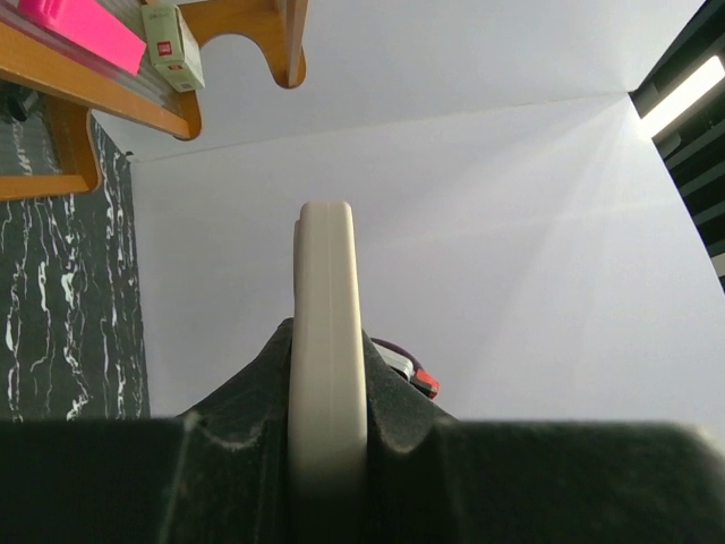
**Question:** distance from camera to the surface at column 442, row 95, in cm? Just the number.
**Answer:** 88.2

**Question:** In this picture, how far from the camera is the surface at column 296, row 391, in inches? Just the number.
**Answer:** 3.2

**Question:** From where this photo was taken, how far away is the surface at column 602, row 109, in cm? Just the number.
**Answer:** 96.0

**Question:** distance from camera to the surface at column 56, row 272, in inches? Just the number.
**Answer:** 19.8

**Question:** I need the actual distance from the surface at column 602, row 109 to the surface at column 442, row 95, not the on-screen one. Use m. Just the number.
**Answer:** 0.324

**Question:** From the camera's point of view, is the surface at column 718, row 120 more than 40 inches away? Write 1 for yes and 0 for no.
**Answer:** 1

